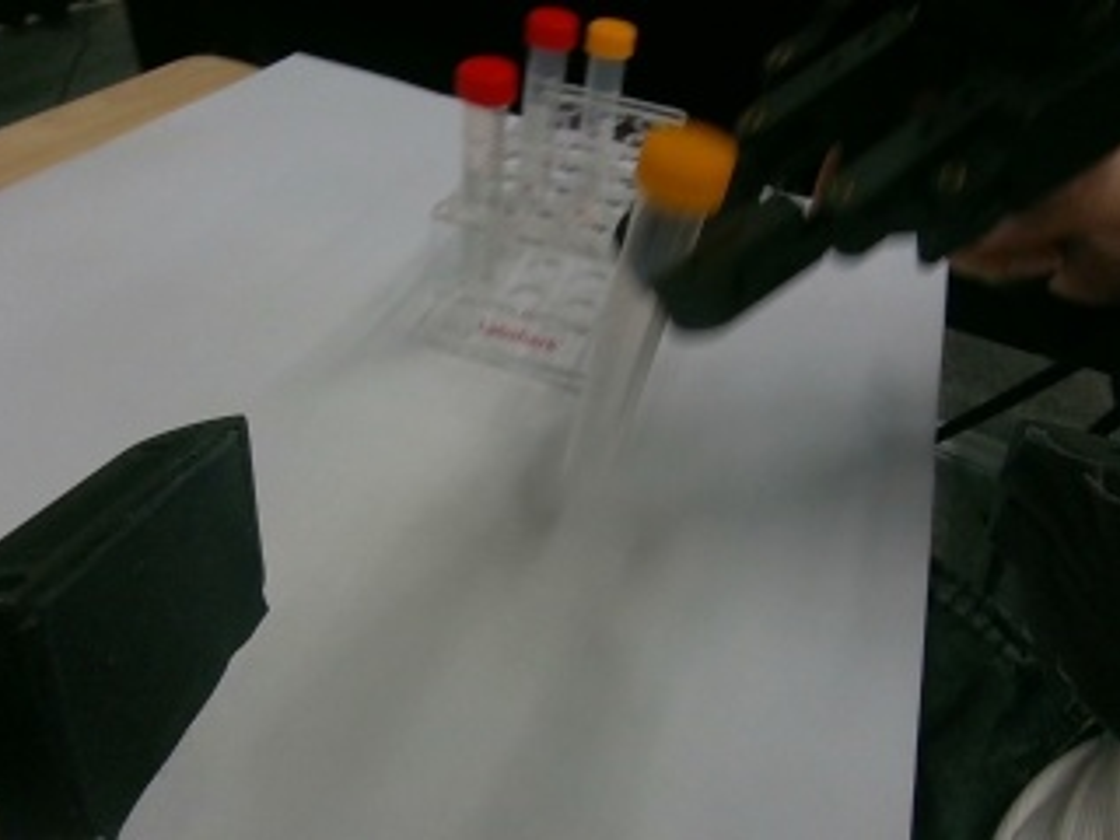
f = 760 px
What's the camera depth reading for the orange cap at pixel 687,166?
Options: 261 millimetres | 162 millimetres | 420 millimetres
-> 162 millimetres
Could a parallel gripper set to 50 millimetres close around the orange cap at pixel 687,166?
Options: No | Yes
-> Yes
